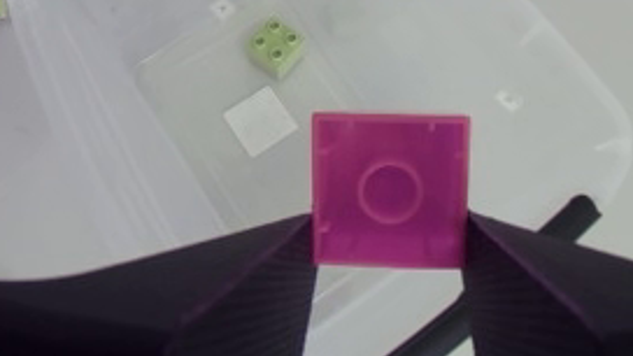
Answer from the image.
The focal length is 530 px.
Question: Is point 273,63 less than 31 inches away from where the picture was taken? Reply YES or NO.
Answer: YES

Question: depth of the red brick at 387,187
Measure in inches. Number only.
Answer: 4.0

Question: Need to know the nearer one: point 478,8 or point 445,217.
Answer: point 445,217

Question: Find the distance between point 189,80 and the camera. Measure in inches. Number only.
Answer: 15.1

